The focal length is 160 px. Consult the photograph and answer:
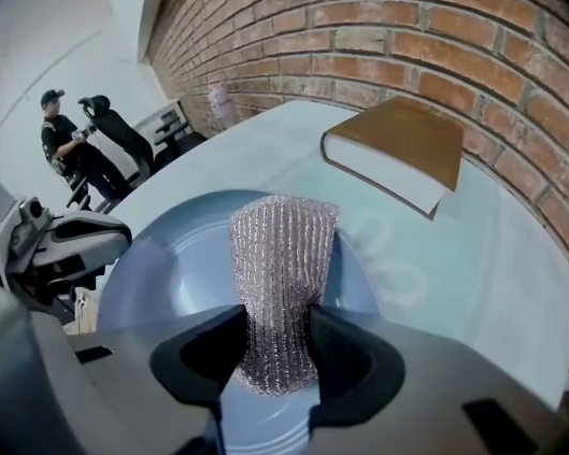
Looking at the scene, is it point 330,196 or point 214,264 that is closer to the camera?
point 214,264

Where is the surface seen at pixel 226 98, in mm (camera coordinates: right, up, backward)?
(-212, 477, -482)

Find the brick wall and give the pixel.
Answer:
(383, 13)

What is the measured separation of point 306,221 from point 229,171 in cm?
18.7

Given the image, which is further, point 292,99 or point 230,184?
point 292,99

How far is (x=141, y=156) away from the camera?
0.804m

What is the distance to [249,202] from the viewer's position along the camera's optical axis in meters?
0.155

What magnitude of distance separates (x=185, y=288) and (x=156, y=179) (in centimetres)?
26.6

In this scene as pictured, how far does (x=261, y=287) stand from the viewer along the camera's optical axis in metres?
0.095

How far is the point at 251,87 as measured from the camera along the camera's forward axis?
492mm

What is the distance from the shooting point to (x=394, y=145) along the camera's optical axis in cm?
15.4

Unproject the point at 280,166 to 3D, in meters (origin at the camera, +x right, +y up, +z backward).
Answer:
(-0.006, 0.089, -0.228)

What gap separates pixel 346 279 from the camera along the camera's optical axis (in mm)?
107

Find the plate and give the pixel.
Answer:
(179, 270)

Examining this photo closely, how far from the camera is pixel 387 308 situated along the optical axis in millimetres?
113

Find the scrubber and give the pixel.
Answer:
(280, 261)

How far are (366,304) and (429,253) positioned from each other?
0.314 ft

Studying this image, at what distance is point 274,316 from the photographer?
87mm

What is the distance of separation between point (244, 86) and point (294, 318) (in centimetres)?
75.6

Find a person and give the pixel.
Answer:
(63, 146)
